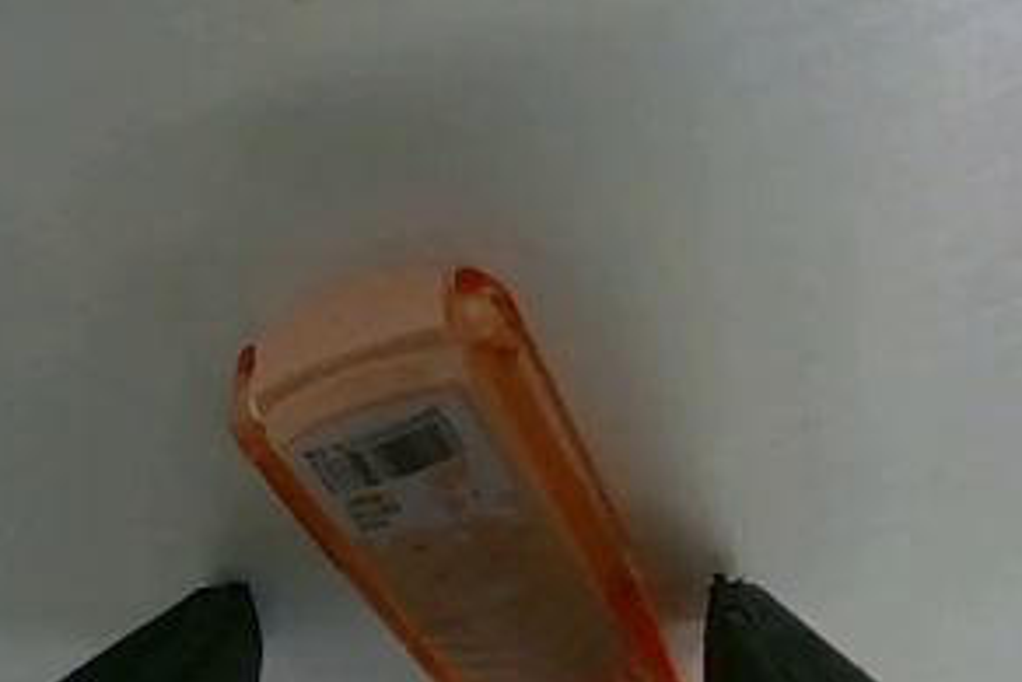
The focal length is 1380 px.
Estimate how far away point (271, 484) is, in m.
0.125
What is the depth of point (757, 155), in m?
0.116
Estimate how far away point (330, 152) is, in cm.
11.4
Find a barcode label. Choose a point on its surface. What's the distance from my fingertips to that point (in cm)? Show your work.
Where the fingertips would meet: at (469, 606), depth ~ 14.9 cm
Barcode label: at (414, 466), depth ~ 12.0 cm
Ahead = object depth - fingertip depth = 12.0 - 14.9 = -2.9 cm
Right of the fingertips ~ -0.3 cm
Down from the fingertips ~ -1.6 cm
Distance = sqrt(ahead**2 + right**2 + down**2) = sqrt((-2.9)**2 + (-0.3)**2 + (-1.6)**2) = 3.3 cm
